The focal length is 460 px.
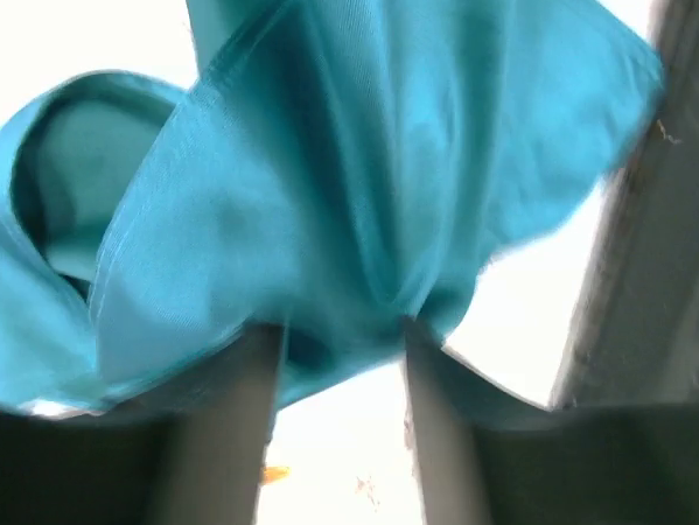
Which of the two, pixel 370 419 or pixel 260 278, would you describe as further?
pixel 370 419

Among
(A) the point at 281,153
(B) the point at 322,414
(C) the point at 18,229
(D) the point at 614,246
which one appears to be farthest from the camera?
(B) the point at 322,414

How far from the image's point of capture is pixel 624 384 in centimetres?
25.0

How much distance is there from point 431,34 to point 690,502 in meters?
0.164

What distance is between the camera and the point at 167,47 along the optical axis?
19.3 cm

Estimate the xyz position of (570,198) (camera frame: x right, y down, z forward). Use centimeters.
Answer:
(10.2, -2.9, 20.9)

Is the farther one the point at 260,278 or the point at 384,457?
the point at 384,457

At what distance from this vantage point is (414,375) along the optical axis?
11.9cm

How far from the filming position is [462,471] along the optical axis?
65 mm

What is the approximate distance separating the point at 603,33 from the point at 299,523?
311mm

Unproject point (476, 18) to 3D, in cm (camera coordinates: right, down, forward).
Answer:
(4.6, -8.9, 16.5)

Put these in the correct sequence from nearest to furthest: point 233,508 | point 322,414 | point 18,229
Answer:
point 233,508 → point 18,229 → point 322,414

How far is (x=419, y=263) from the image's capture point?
0.179m

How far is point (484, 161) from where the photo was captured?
0.184m

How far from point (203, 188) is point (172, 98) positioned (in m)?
0.062

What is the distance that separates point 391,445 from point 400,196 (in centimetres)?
16.3

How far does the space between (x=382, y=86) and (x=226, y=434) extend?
0.402 ft

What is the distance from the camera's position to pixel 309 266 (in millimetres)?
153

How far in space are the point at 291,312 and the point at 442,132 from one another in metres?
0.087

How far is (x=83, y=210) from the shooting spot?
0.185m

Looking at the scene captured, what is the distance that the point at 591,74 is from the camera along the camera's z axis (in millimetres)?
187

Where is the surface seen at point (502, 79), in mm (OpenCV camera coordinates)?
(60, -71, 176)

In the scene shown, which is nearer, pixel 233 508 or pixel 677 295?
pixel 233 508
